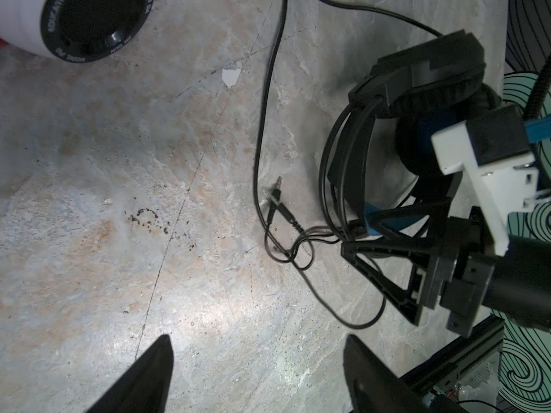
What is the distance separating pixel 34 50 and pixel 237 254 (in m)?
0.185

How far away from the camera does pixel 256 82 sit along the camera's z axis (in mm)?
223

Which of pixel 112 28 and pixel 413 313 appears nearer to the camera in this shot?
pixel 112 28

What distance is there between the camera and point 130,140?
172mm

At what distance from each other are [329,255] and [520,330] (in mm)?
581

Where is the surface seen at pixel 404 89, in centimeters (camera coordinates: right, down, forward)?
(11.5, -9.8, 22.1)

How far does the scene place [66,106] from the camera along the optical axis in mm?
151

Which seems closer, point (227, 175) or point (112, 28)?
point (112, 28)

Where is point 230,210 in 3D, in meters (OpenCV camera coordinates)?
(-0.044, 0.004, 0.217)

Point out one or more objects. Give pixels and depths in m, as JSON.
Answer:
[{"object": "small white chip", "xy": [230, 76], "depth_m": 0.210}, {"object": "black headphones", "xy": [433, 75], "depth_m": 0.213}]

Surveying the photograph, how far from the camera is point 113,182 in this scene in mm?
168

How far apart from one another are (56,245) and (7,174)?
0.051m

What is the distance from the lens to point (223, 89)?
20.7cm

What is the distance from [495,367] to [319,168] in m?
0.670

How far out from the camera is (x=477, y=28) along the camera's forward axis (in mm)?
419

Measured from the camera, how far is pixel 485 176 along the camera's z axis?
17.1 centimetres

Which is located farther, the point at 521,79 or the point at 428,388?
the point at 521,79

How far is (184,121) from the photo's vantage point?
0.629 feet
